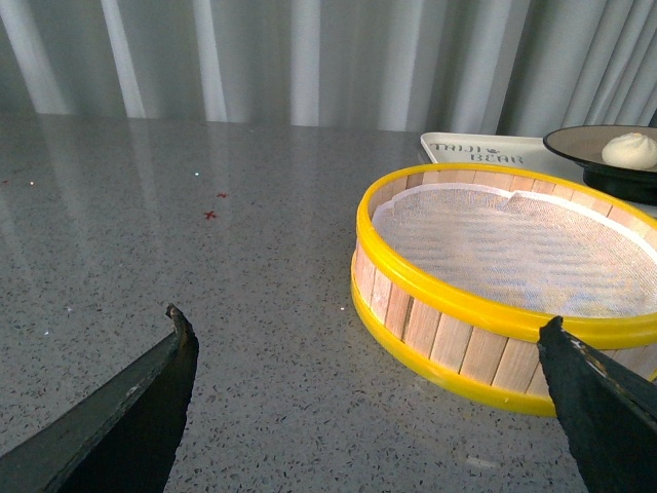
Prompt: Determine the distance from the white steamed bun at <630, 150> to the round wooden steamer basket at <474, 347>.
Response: 40.4 cm

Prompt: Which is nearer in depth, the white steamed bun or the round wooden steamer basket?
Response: The round wooden steamer basket

